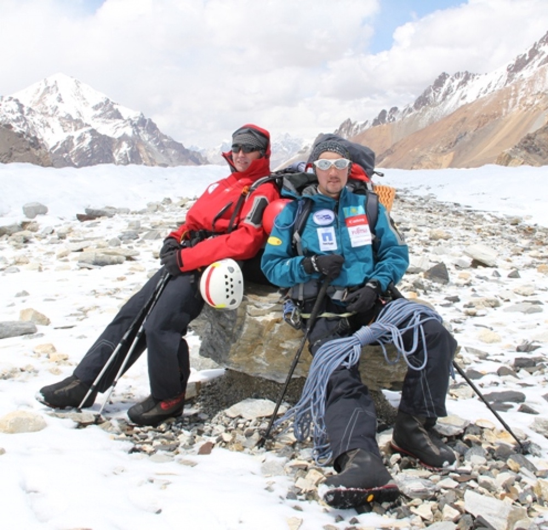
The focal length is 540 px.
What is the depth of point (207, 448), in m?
3.938
